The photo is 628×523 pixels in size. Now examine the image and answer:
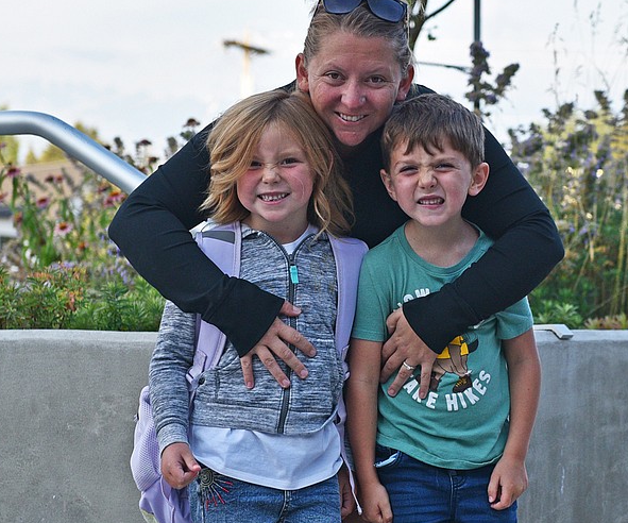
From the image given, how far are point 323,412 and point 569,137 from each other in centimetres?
344

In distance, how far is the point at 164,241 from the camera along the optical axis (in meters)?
3.33

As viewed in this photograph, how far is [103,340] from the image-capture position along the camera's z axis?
4083 millimetres

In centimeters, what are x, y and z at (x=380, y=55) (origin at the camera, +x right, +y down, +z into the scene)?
(14, -44, 339)

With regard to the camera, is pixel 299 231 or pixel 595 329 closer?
pixel 299 231

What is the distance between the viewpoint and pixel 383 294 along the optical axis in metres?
3.40

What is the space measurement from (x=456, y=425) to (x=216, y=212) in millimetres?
684

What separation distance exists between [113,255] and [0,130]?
2.24m

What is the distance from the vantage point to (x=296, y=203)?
3.31 meters

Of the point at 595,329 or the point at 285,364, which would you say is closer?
the point at 285,364

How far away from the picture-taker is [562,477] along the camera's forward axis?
4.11m

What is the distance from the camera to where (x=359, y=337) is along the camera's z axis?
133 inches

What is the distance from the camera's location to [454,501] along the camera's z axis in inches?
133

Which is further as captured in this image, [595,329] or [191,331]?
[595,329]

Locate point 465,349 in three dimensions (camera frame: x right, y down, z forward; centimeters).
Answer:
(32, 19, 338)

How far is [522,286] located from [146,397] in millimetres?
830

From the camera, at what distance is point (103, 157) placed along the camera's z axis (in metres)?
4.10

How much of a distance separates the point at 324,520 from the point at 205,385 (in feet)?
1.22

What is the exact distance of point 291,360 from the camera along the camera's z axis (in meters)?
3.24

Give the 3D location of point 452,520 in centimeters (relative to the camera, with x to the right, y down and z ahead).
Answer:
(30, 55, 338)

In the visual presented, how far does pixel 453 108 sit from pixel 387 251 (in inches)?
13.4
